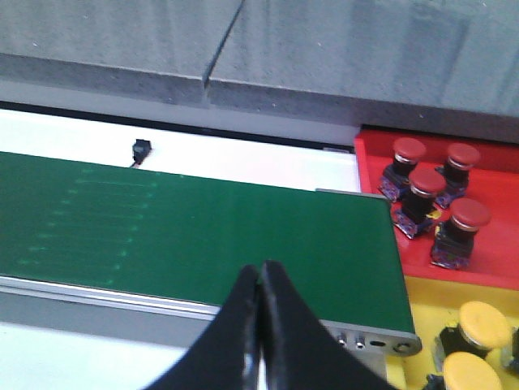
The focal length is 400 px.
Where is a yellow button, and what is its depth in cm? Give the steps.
Pixel: (465, 371)
Edge pixels: (443, 370), (494, 370)
Size in pixels = 494 - 443 = 51 px
Actual size: about 3.5 cm
Depth = focal length * actual size / size in pixels = 400 * 3.5 / 51 = 27.5 cm
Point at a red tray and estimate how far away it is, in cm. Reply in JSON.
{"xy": [495, 178], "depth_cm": 56.6}
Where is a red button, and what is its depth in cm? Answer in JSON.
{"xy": [469, 211], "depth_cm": 40.2}
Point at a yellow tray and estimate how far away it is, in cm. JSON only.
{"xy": [436, 300], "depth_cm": 40.0}
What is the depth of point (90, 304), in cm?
32.2
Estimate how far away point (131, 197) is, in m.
0.390
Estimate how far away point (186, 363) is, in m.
0.068
